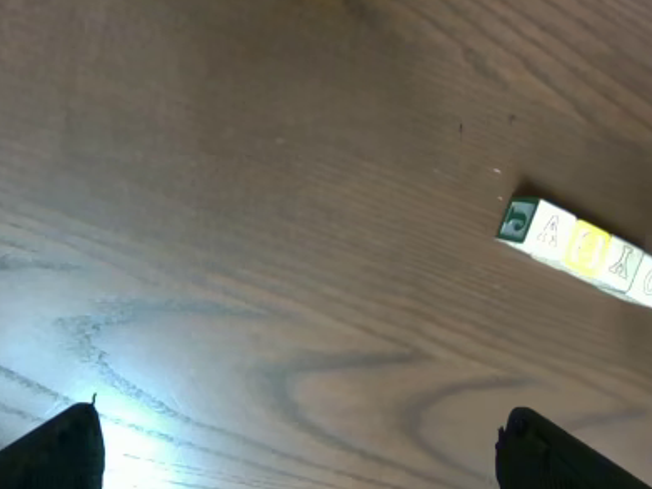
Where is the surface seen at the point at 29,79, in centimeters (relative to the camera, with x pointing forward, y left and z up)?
(26.6, 15.0, 8.4)

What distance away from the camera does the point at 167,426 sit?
1.008 ft

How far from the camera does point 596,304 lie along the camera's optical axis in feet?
1.290

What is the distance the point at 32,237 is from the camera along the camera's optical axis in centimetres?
27.4

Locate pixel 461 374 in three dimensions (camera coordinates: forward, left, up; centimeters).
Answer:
(36.4, -8.9, -8.6)

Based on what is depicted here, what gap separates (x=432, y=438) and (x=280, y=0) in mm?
289

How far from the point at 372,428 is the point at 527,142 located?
21.1 centimetres

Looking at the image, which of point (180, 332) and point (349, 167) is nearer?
point (180, 332)

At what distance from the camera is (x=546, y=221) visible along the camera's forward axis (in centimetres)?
33.4

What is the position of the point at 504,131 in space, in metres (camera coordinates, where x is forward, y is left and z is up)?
(0.354, -0.115, 0.073)

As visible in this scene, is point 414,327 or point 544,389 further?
point 544,389

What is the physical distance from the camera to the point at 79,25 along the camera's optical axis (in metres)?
0.270

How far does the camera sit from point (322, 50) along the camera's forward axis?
311 mm

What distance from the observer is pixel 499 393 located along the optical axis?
375 mm

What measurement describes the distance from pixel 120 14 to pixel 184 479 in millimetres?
262

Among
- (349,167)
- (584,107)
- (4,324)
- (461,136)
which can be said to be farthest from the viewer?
(584,107)

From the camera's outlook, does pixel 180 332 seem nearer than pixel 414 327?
Yes

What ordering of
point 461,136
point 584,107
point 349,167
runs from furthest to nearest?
point 584,107, point 461,136, point 349,167

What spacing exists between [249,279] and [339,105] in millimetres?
114

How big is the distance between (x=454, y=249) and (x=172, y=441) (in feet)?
0.683

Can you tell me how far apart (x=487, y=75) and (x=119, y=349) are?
27.7 cm

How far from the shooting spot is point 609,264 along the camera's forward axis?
1.159ft

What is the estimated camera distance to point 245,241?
31.0 centimetres
